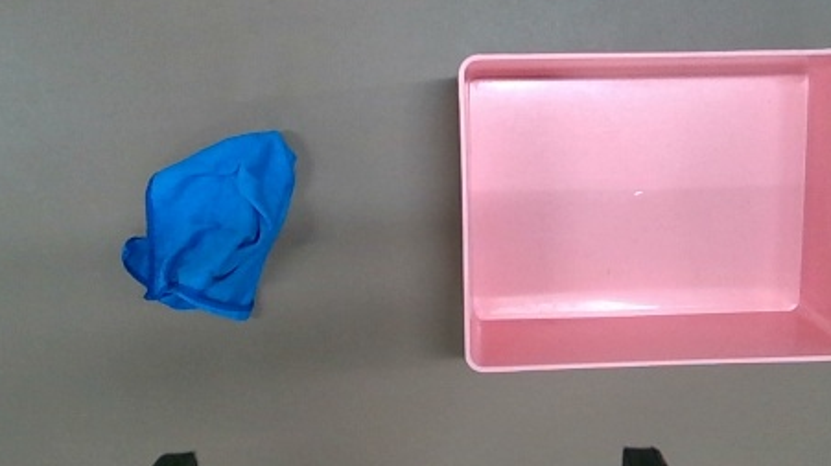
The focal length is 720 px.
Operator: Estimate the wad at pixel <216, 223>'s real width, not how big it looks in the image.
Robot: around 110 mm
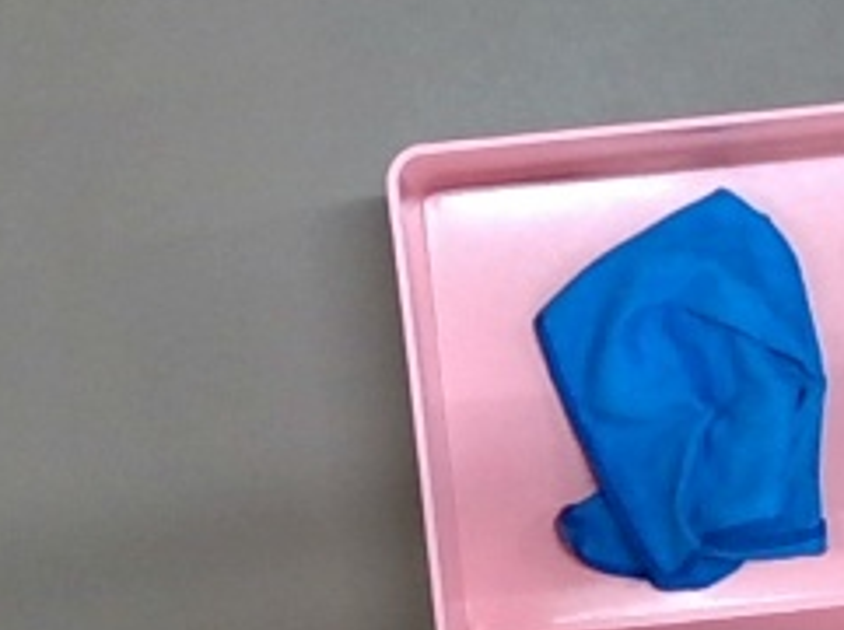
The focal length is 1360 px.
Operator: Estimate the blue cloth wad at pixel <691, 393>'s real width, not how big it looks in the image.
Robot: around 117 mm
